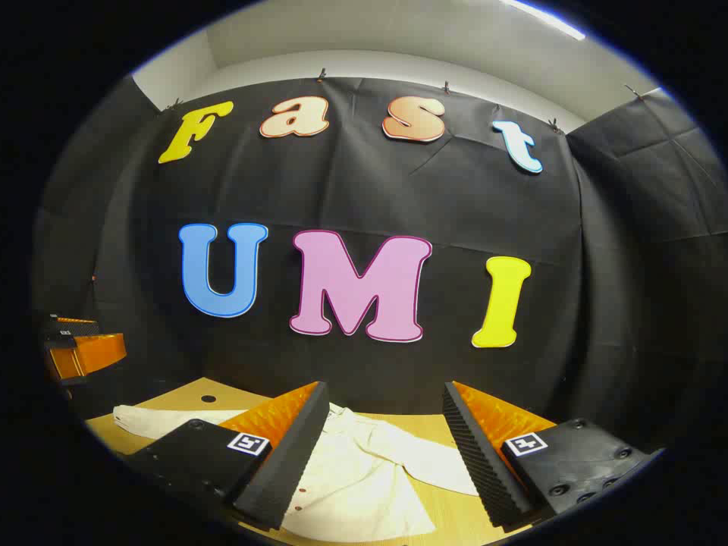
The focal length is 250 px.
Checking: how far is the spot at (236, 337) from the spot at (494, 359), in centimeters? Reply in plain English.
Straight-line distance, the spot at (236, 337) to the spot at (494, 359): 83.3 cm.
Depth to the spot at (236, 337), please. Answer in centimeters. Answer in a sentence.
The camera sees the spot at (236, 337) at a depth of 67.1 cm.
How far does the spot at (489, 393) lie from the point of view of this shot, in centimeters? Answer in a sentence.
The spot at (489, 393) lies at roughly 66.2 cm from the camera.
